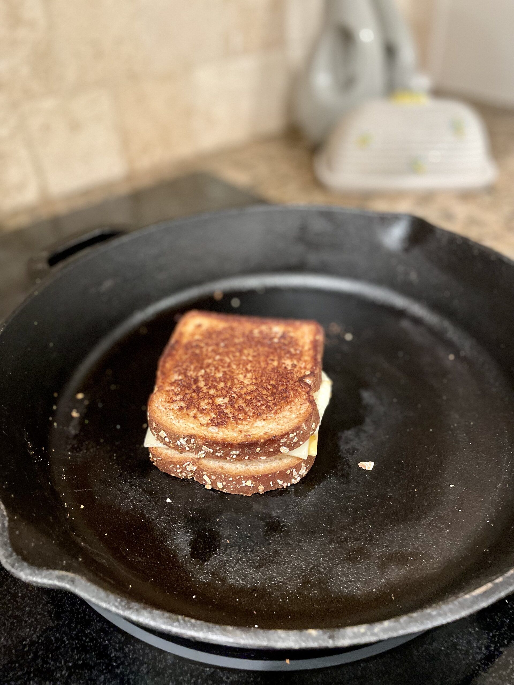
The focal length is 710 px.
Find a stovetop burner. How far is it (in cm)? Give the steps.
Pixel: (255, 654)
Edge pixels: (87, 602), (414, 638)
Span in pixels = √((414 − 87)² + (638 − 602)²) = 329 px
Actual span ≈ 17.3 cm
Depth = focal length × actual span ÷ span in pixels = 710 × 17.3 ÷ 329 = 37.3 cm
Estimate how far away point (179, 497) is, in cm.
43.8
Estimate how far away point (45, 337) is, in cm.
50.8
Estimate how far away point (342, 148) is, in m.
0.778
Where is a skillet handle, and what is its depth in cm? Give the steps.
Pixel: (69, 248)
Edge pixels: (27, 268), (120, 226)
Span in pixels = √((120 − 27)² + (268 − 226)²) = 102 px
Actual span ≈ 8.2 cm
Depth = focal length × actual span ÷ span in pixels = 710 × 8.2 ÷ 102 = 57.1 cm
